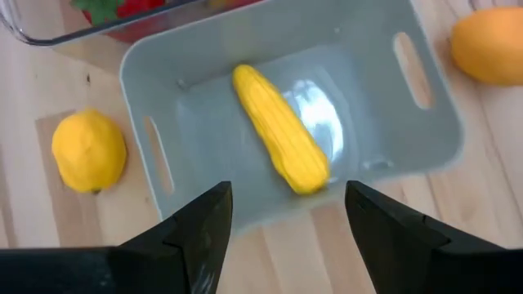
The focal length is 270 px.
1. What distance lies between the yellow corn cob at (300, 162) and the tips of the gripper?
About 95 mm from the yellow corn cob.
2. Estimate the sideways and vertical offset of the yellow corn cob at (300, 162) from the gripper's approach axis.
Shift 17 mm right and 23 mm down.
